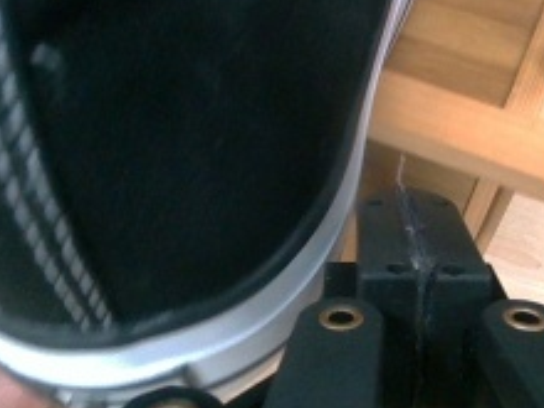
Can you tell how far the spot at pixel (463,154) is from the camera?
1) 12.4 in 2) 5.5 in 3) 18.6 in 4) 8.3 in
2
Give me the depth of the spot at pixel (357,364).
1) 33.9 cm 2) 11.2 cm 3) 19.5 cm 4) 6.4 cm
4
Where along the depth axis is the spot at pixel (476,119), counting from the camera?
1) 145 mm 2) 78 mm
1
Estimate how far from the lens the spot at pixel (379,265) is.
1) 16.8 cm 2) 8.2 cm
2
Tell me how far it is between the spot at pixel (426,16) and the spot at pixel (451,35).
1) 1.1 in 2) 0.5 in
2
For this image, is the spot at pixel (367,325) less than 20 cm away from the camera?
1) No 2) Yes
2
